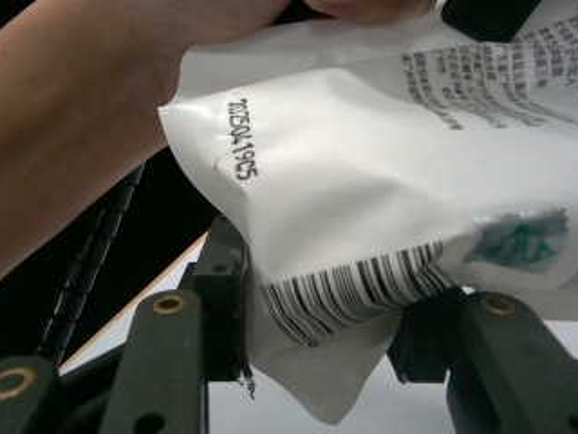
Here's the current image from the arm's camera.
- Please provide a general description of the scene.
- A person's hand and forearm appear at the top and left, near a white package with printed text and a barcode. Dark gripper jaws with brass-coloured rings at their joints extend from the bottom of the view. The background includes a black area and a pale surface.
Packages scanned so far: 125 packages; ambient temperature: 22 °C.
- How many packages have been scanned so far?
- A total of 125 packages have been scanned so far.
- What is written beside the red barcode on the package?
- The barcode is not red; it is printed in black.
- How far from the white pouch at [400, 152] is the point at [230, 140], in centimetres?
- 3.4 centimetres.
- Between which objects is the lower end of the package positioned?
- Between the two dark gripper jaws
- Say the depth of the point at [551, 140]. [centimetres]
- 7.4 centimetres.
